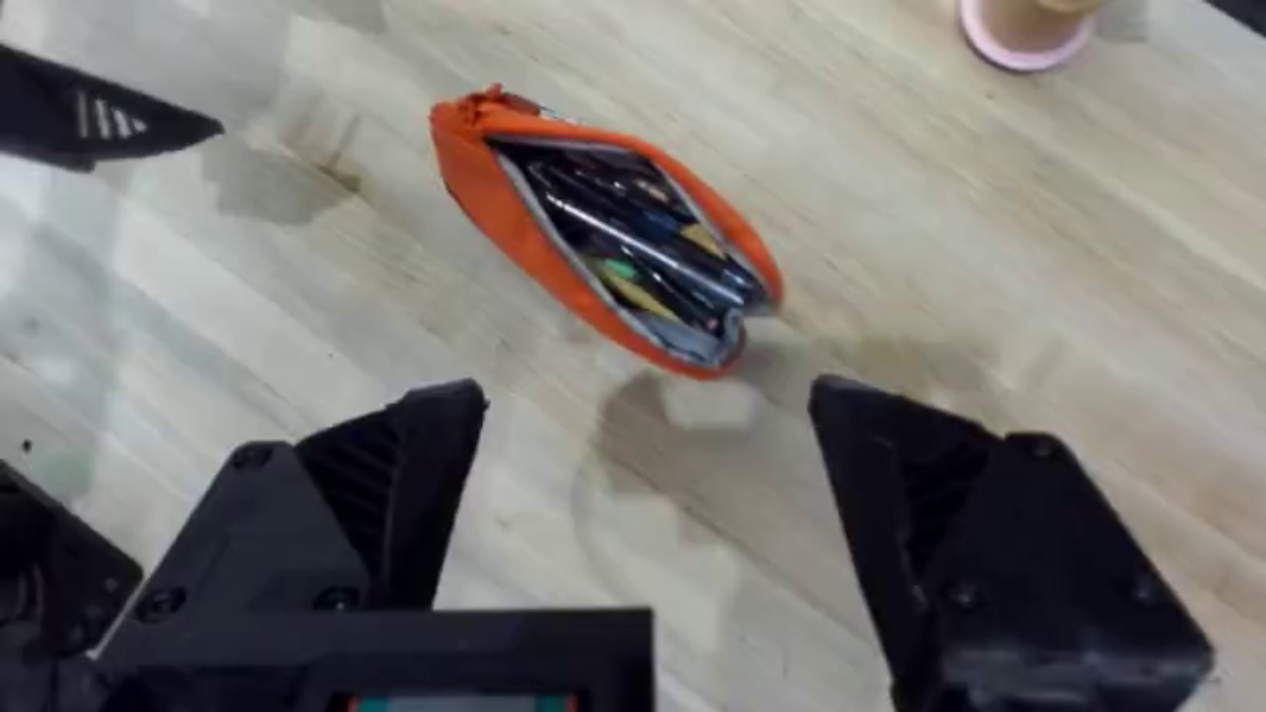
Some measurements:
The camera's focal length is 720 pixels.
Query: Give me the longest visible dimension of the bag. [centimeters]
Result: Roughly 20.7 centimeters.
